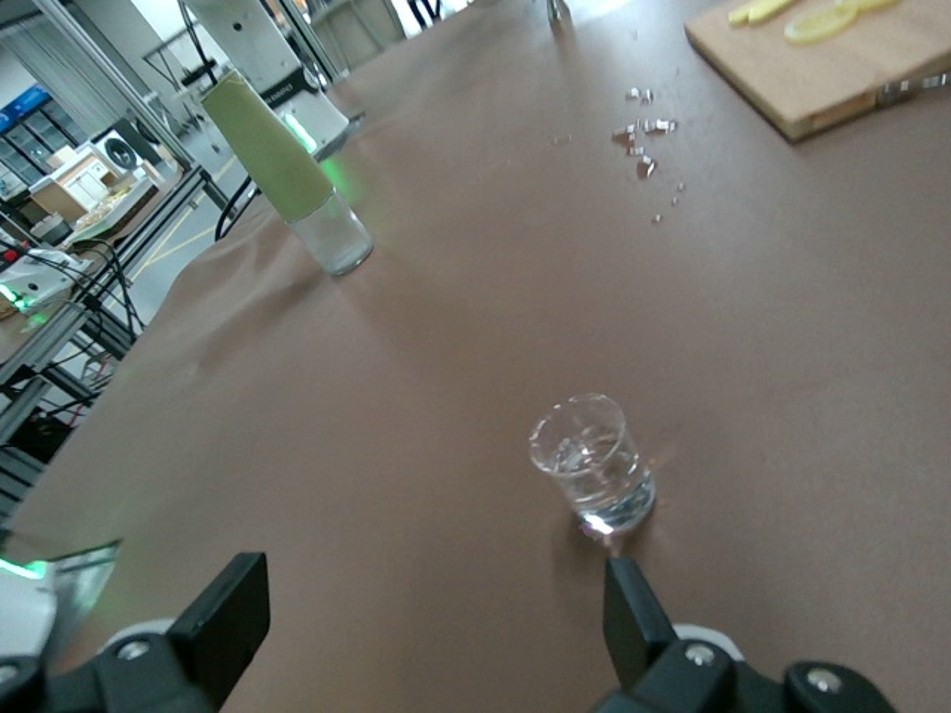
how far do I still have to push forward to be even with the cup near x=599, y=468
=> 108 millimetres.
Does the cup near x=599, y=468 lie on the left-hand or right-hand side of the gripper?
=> Right.
